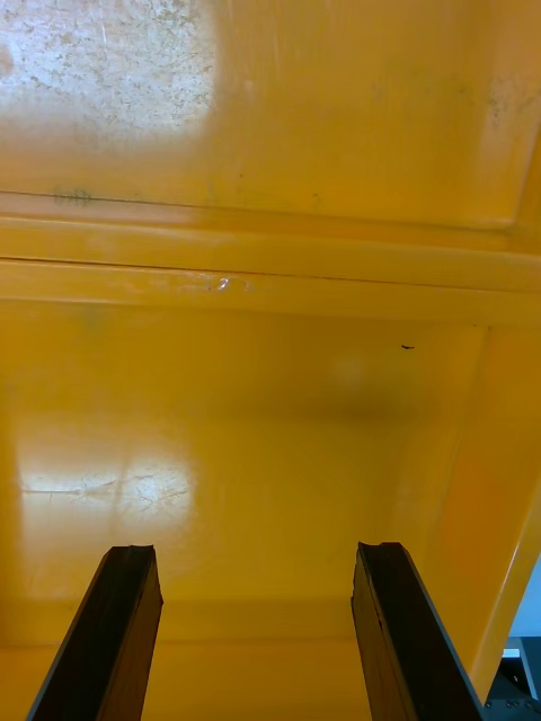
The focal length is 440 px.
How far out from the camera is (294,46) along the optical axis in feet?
0.654

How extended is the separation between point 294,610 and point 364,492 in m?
0.111

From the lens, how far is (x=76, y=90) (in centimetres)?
19.9

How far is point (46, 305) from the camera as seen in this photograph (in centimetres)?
23.1

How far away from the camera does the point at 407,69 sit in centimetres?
20.6

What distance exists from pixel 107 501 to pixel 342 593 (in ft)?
0.594

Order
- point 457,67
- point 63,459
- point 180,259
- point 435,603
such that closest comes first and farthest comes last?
point 180,259 → point 457,67 → point 63,459 → point 435,603

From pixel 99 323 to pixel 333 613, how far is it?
0.882 ft

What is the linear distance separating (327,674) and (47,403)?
277 mm

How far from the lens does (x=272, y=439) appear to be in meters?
0.270

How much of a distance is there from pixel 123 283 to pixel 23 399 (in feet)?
0.421

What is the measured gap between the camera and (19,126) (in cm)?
20.2

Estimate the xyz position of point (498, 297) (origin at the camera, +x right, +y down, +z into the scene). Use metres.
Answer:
(0.098, -0.021, 0.180)

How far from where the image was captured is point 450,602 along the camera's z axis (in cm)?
29.3

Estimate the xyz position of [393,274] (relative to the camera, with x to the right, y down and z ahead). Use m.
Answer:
(0.053, -0.030, 0.173)

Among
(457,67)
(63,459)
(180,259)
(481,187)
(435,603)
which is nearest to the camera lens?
(180,259)

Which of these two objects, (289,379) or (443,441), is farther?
(443,441)

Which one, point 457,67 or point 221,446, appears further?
point 221,446

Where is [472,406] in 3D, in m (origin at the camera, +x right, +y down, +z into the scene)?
(0.131, 0.035, 0.270)

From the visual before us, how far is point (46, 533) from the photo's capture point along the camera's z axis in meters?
0.283

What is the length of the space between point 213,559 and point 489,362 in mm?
218

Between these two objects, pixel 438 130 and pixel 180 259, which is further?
pixel 438 130

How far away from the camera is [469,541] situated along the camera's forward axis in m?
0.272
